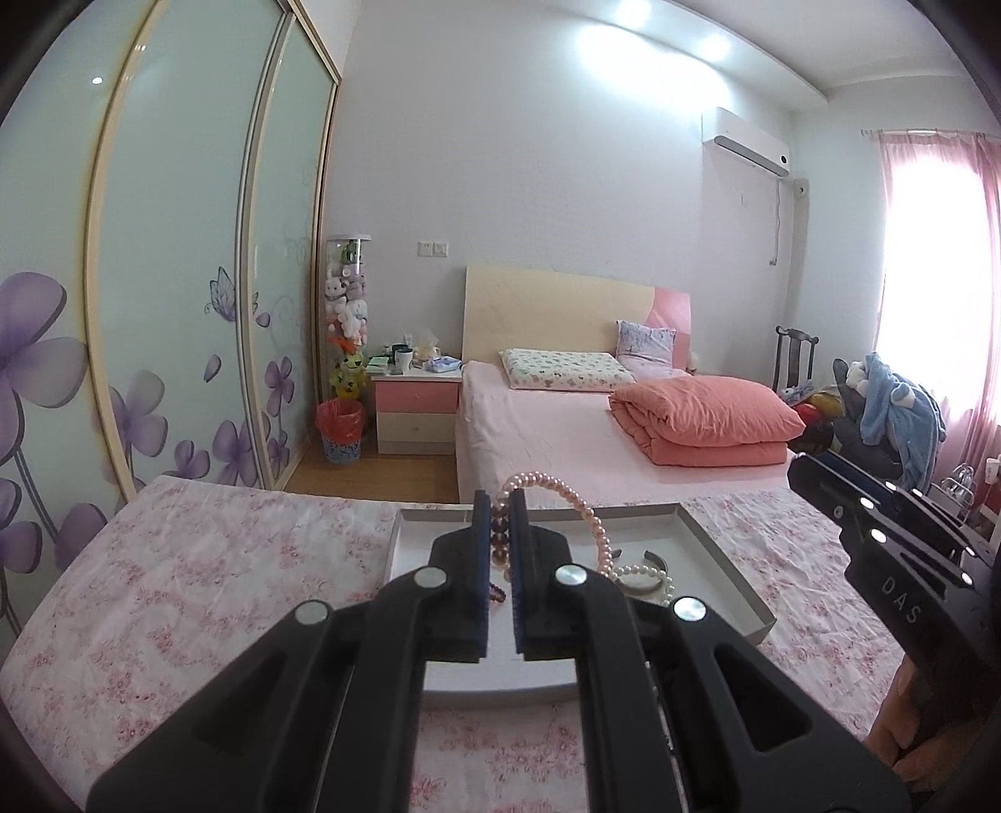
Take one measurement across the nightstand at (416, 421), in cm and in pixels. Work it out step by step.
Real size ≈ 46.5 cm
Opposite edges: (416, 369), (416, 454)
Size in pixels = 454 - 369 = 85 px
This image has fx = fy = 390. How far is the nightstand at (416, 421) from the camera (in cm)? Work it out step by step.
Distance = focal length × real size / size in pixels = 390 × 46.5 / 85 = 213.4 cm
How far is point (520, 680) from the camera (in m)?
0.233
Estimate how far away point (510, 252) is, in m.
2.128
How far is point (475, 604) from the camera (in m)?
0.075
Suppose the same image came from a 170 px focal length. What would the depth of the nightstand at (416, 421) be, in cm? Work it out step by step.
Distance = focal length × real size / size in pixels = 170 × 46.5 / 85 = 93.0 cm
